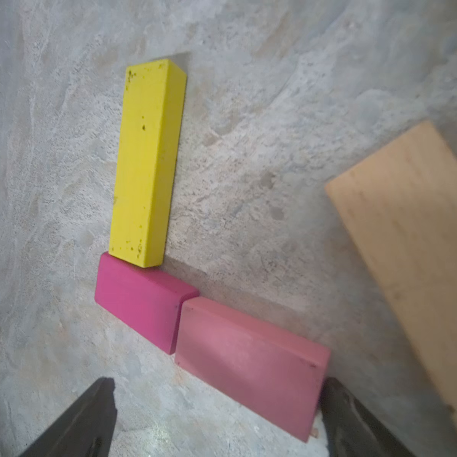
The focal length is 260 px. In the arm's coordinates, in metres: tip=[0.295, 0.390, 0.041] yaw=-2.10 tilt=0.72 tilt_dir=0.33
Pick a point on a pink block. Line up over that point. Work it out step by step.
Pink block: pixel (251, 368)
Where the gripper would land: (229, 376)
Error right in the picture ≈ 0.009 m
Error up in the picture ≈ 0.006 m
Picture right, in the arm's axes = (cos(yaw), sin(yaw)) = (cos(-2.10), sin(-2.10)) = (-0.505, -0.863)
Picture up, in the arm's axes = (-sin(yaw), cos(yaw)) = (0.863, -0.505)
Move = error right · picture right + error up · picture up = 0.009 · (-0.505, -0.863) + 0.006 · (0.863, -0.505) = (0.001, -0.011) m
New position = tip + move = (0.295, 0.390) + (0.001, -0.011) = (0.296, 0.379) m
Length of the move = √(0.001² + (-0.011)²) = 0.011 m
Lined up before moving (within 0.02 m)? 0.011 < 0.02, so yes
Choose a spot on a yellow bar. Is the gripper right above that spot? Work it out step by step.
Yellow bar: pixel (145, 166)
Where the gripper would land: (229, 376)
Error right in the picture ≈ -0.046 m
Error up in the picture ≈ 0.083 m
Picture right, in the arm's axes = (cos(yaw), sin(yaw)) = (cos(-2.10), sin(-2.10)) = (-0.505, -0.863)
Picture up, in the arm's axes = (-sin(yaw), cos(yaw)) = (0.863, -0.505)
Move = error right · picture right + error up · picture up = -0.046 · (-0.505, -0.863) + 0.083 · (0.863, -0.505) = (0.095, -0.002) m
New position = tip + move = (0.295, 0.390) + (0.095, -0.002) = (0.390, 0.388) m
Length of the move = √(0.095² + (-0.002)²) = 0.095 m
Lined up (within 0.02 m)? 0.095 ≥ 0.02, so no
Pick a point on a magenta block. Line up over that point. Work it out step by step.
Magenta block: pixel (137, 301)
Where the gripper would land: (229, 376)
Error right in the picture ≈ -0.053 m
Error up in the picture ≈ 0.021 m
Picture right, in the arm's axes = (cos(yaw), sin(yaw)) = (cos(-2.10), sin(-2.10)) = (-0.505, -0.863)
Picture up, in the arm's axes = (-sin(yaw), cos(yaw)) = (0.863, -0.505)
Move = error right · picture right + error up · picture up = -0.053 · (-0.505, -0.863) + 0.021 · (0.863, -0.505) = (0.045, 0.035) m
New position = tip + move = (0.295, 0.390) + (0.045, 0.035) = (0.340, 0.425) m
Length of the move = √(0.045² + 0.035²) = 0.057 m
Lined up before moving (within 0.02 m)? 0.057 ≥ 0.02, so no
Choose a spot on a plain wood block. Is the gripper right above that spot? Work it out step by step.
Plain wood block: pixel (453, 284)
Where the gripper would land: (229, 376)
Error right in the picture ≈ 0.066 m
Error up in the picture ≈ 0.041 m
Picture right, in the arm's axes = (cos(yaw), sin(yaw)) = (cos(-2.10), sin(-2.10)) = (-0.505, -0.863)
Picture up, in the arm's axes = (-sin(yaw), cos(yaw)) = (0.863, -0.505)
Move = error right · picture right + error up · picture up = 0.066 · (-0.505, -0.863) + 0.041 · (0.863, -0.505) = (0.002, -0.078) m
New position = tip + move = (0.295, 0.390) + (0.002, -0.078) = (0.297, 0.312) m
Length of the move = √(0.002² + (-0.078)²) = 0.078 m
Lined up (within 0.02 m)? 0.078 ≥ 0.02, so no
